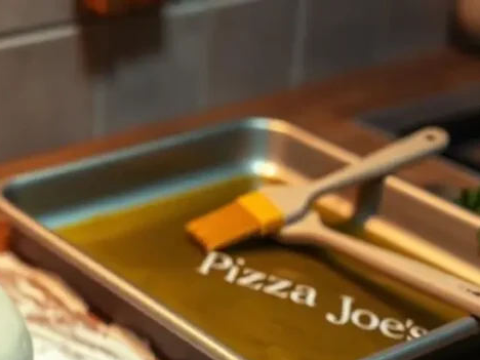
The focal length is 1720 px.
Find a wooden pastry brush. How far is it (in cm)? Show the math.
Position in the image: (303, 196)
Edges: (196, 238), (445, 135)
Apparent size = sqrt((445 - 196)^2 + (238 - 135)^2) = 269 px
True size: about 20.2 cm
Distance = focal length * true size / apparent size = 1720 * 20.2 / 269 = 129.2 cm
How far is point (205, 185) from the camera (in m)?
1.391
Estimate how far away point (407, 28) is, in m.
1.627
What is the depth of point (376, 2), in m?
1.579
